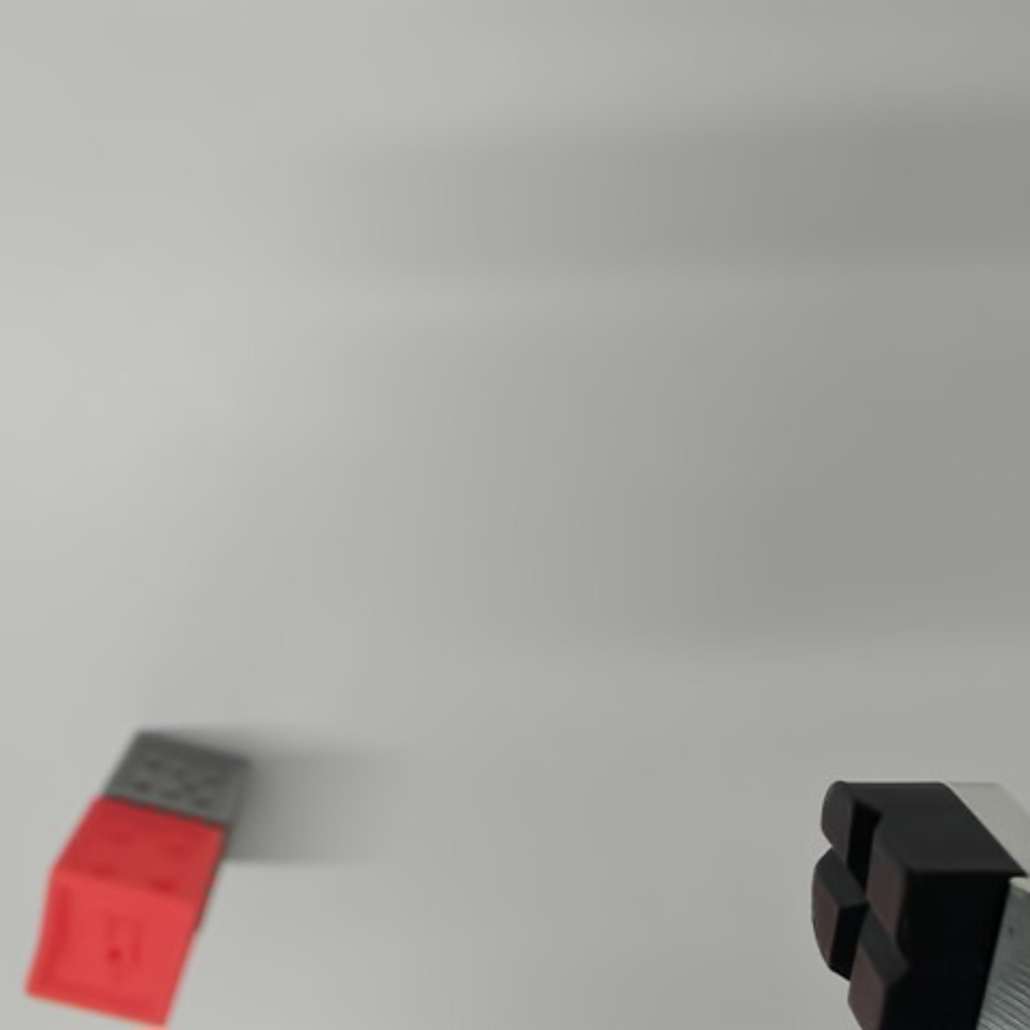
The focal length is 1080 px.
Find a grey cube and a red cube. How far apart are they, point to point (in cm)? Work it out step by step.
Grey cube: at (183, 775), depth ≈ 47.1 cm
Red cube: at (127, 908), depth ≈ 39.4 cm
Offset across the image ≈ 3.0 cm
Depth offset = 47.1 - 39.4 = 7.7 cm
Total distance = √(offset across the image² + depth offset²) = √(3.0² + 7.7²) = 8.3 cm
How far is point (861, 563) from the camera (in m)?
0.467
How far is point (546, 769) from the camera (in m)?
0.494
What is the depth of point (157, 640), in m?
0.482
